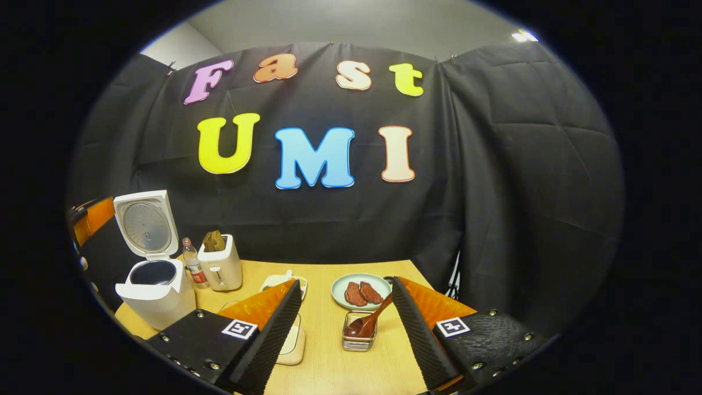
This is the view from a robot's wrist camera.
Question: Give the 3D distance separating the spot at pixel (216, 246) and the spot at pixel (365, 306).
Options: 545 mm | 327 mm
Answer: 545 mm

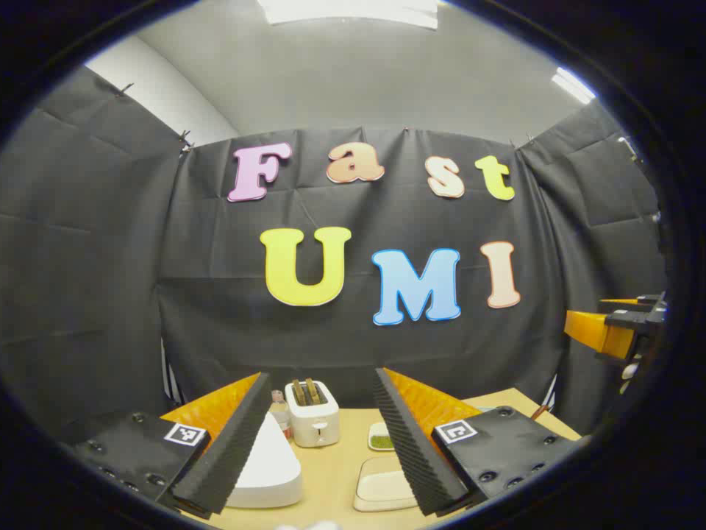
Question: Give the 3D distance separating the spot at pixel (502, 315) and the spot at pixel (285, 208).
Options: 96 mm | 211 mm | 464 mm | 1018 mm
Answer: 1018 mm

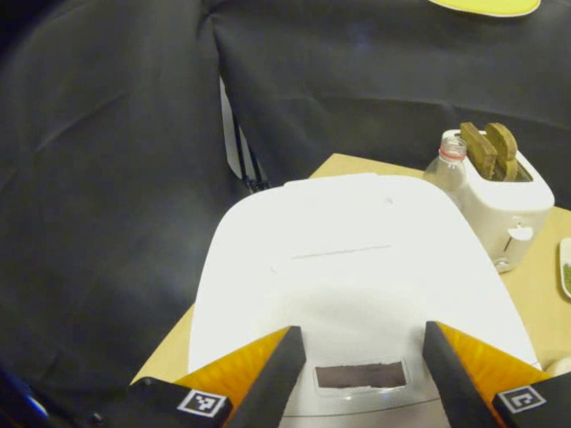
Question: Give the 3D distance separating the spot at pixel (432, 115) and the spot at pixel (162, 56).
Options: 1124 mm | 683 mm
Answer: 683 mm

